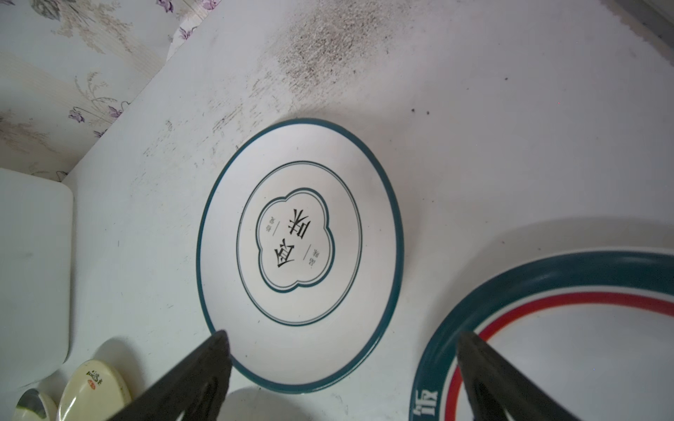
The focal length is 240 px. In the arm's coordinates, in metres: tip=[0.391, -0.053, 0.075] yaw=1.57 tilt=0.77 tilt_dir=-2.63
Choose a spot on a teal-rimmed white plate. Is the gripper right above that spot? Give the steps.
Teal-rimmed white plate: at (300, 244)
Going straight down, the gripper lands at: (382, 310)
Gap right in the image ≈ -0.065 m
Gap up in the image ≈ 0.040 m
Image right, in the arm's axes = (cos(yaw), sin(yaw)) = (cos(1.57), sin(1.57)) = (0.001, 1.000)
Image up, in the arm's axes = (-sin(yaw), cos(yaw)) = (-1.000, 0.001)
Move = gap right * image right + gap up * image up = -0.065 * (0.001, 1.000) + 0.040 * (-1.000, 0.001) = (-0.040, -0.065) m
New position = tip + move = (0.391, -0.053) + (-0.040, -0.065) = (0.351, -0.118) m
Distance to move = sqrt((-0.040)^2 + (-0.065)^2) = 0.076 m
Lined up (within 0.02 m)? 0.076 >= 0.02, so no
